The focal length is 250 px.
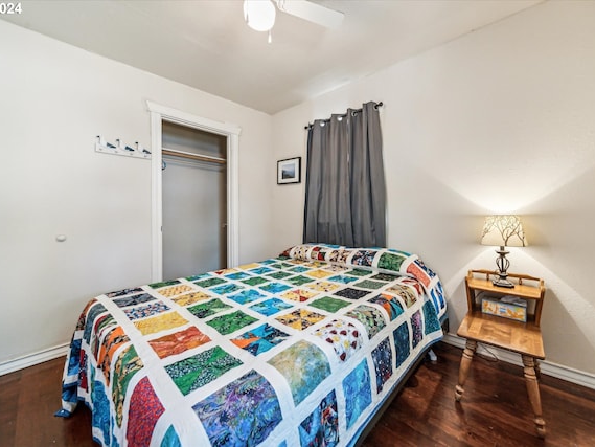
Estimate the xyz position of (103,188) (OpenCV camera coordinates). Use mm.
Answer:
(-1785, -317, 2371)

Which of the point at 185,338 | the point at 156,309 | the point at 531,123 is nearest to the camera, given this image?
the point at 185,338

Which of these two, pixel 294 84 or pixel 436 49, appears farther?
pixel 294 84

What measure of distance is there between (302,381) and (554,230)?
1.99 m

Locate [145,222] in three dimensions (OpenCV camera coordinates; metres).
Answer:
(-1.55, -0.01, 2.63)

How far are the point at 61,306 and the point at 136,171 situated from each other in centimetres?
133

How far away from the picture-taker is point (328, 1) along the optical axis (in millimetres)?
1678

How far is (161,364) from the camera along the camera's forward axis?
919 mm

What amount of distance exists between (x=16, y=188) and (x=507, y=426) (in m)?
3.61

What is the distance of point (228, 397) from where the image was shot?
2.50 ft

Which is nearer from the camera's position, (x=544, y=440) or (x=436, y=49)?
(x=544, y=440)

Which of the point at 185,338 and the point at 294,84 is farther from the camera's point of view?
the point at 294,84

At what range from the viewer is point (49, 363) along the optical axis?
2.06 meters

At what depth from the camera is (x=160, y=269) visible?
2.71m

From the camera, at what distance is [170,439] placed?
0.67 metres

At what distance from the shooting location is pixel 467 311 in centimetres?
192

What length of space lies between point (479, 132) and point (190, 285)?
8.38ft

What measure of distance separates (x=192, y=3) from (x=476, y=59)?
7.17ft

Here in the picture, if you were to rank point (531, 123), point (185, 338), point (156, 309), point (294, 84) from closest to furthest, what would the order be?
point (185, 338), point (156, 309), point (531, 123), point (294, 84)

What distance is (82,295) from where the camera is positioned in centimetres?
228

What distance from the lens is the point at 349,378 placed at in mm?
1083

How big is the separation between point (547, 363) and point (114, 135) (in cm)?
402

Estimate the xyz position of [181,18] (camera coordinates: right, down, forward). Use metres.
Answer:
(-0.85, -1.51, 1.87)
